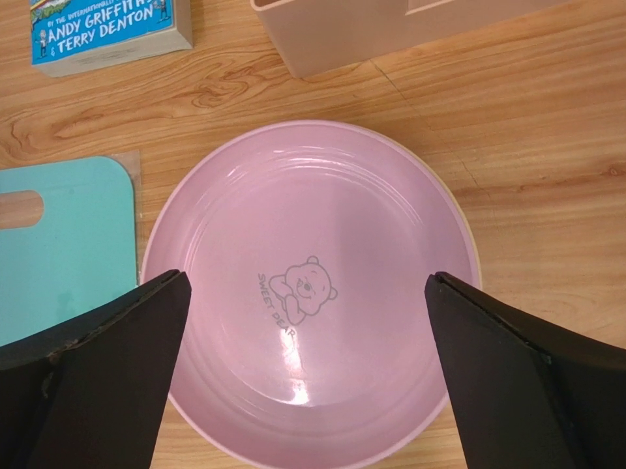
Query: Could you estimate how far the pink plate at pixel (310, 215) is from the camera? (in cm)
Result: 28.4
Query: Check if point (137, 217) is closer to camera than point (43, 392).
Result: No.
Query: Determine whether point (368, 249) or point (168, 157) is closer to the camera.
Result: point (368, 249)
Query: Point (365, 113) closer than point (57, 137)?
Result: Yes.
Query: I want to know how far point (291, 192) is from the camera. (in cm)
Result: 28.5
Query: What is the distance between the pink plate at pixel (310, 215) and point (43, 392), measured point to point? (in cm)
Result: 22.2
